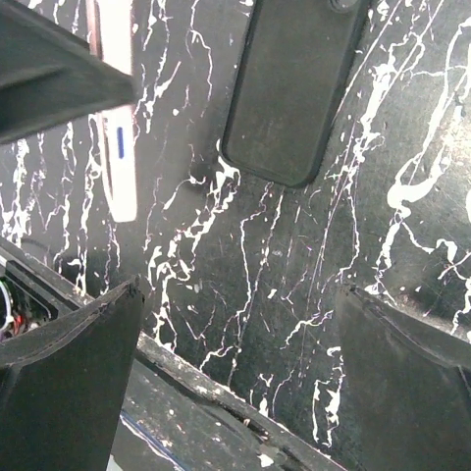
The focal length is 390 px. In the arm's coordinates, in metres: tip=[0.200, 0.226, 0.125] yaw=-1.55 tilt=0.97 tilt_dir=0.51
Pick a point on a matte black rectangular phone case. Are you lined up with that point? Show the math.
Matte black rectangular phone case: at (301, 41)
Going straight down, the gripper lands at: (342, 263)
Offset right in the picture ≈ -0.024 m
Offset up in the picture ≈ 0.140 m
Picture right, in the arm's axes = (cos(yaw), sin(yaw)) = (cos(-1.55), sin(-1.55)) = (0.021, -1.000)
Picture up, in the arm's axes = (-sin(yaw), cos(yaw)) = (1.000, 0.021)
Move = offset right · picture right + offset up · picture up = -0.024 · (0.021, -1.000) + 0.140 · (1.000, 0.021) = (0.139, 0.027) m
Goal = tip + move = (0.200, 0.226) + (0.139, 0.027) = (0.339, 0.253) m
Distance to move = √(0.139² + 0.027²) = 0.142 m
Lined up (within 0.02 m)? 0.142 ≥ 0.02, so no
